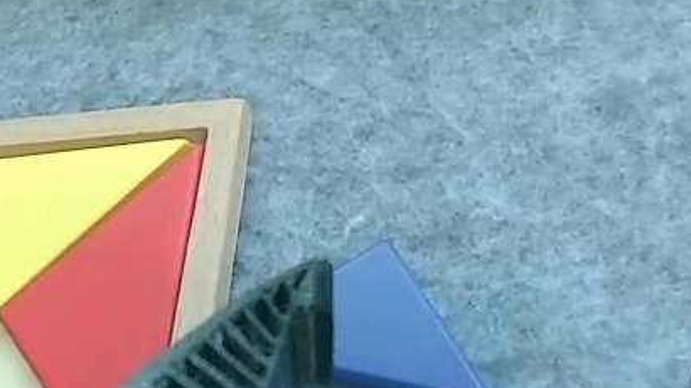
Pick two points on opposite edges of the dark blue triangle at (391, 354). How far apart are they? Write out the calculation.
Real span ≈ 2.5 cm
Edges: (347, 382), (441, 323)
Span in pixels = √((441 - 347)² + (382 - 323)²) = 111 px
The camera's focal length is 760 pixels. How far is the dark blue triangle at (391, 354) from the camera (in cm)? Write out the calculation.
Distance from the camera = focal length × real span / span in pixels = 760 × 2.5 / 111 = 17.1 cm
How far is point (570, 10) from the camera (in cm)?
22.4
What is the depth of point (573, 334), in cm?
17.4
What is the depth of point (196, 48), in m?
0.246
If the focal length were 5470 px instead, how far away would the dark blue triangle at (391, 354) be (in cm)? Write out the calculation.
Distance from the camera = focal length × real span / span in pixels = 5470 × 2.5 / 111 = 123.2 cm
